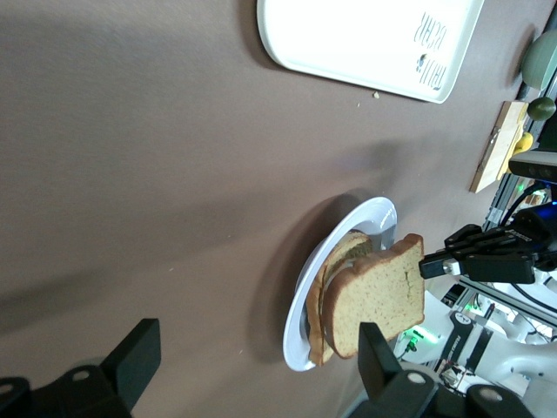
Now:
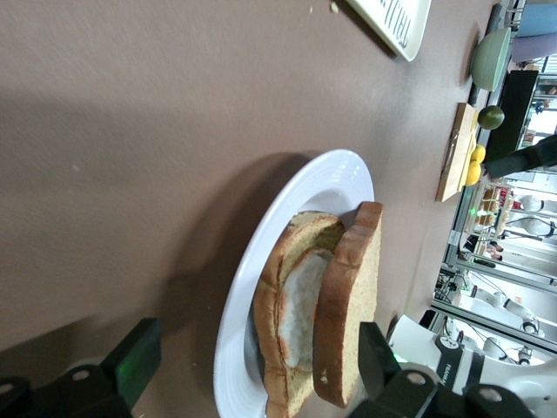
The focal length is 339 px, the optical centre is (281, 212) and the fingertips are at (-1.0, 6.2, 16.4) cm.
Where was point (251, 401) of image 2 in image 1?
[301, 350]
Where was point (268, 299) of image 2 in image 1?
[316, 291]
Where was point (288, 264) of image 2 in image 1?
[330, 270]
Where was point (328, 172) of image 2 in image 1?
[365, 212]
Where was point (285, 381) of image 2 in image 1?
[323, 340]
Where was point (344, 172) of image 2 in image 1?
[376, 210]
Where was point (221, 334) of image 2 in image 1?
[290, 312]
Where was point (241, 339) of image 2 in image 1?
[299, 314]
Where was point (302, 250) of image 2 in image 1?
[340, 260]
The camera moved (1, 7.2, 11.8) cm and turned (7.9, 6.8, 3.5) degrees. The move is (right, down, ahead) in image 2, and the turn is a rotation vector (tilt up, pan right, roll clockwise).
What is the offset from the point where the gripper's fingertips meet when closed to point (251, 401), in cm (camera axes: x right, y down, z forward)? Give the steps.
In image 1: (301, 350)
Lens distortion: small
Corrected for the turn = (301, 350) rotated by (-7.9, -6.8, -3.5) degrees = (271, 407)
Shift in x = 271 - 251 = 20 px
Pixels from centre = 271 - 281 = -10 px
Depth = (focal length * move right - pixels from centre * move ahead) / shift = (339 * 1 - (-10) * 11.8) / 20 = (339 - (-118)) / 20 = 457 / 20 = 22.9 cm
Right of the camera = (x - centre x) * depth / focal length = (251 - 281) * 22.9 / 339 = -2.0 cm
Down from the camera = (y - centre y) * depth / focal length = (401 - 212) * 22.9 / 339 = 12.8 cm
Offset = (right, down, depth) - fingertips = (-2.0, 12.8, 22.9) - (-1.0, 6.2, 16.4) = (-1.0, 6.6, 6.5) cm
Between the fingers? no
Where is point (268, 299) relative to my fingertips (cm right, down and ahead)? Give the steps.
In image 1: (316, 291)
Lens distortion: small
Corrected for the turn = (316, 291) rotated by (-7.9, -6.8, -3.5) degrees = (283, 340)
Shift in y = 340 - 299 = 41 px
Pixels from centre = 340 - 212 = 128 px
Depth = (focal length * move down - pixels from centre * move ahead) / shift = (339 * 7.2 - 128 * 11.8) / 41 = (2440.8 - 1510.4) / 41 = 930.4 / 41 = 22.7 cm
Right of the camera = (x - centre x) * depth / focal length = (268 - 281) * 22.7 / 339 = -0.9 cm
Down from the camera = (y - centre y) * depth / focal length = (299 - 212) * 22.7 / 339 = 5.8 cm
Offset = (right, down, depth) - fingertips = (-0.9, 5.8, 22.7) - (-1.0, 6.2, 16.4) = (0.1, -0.4, 6.3) cm
Between the fingers? no
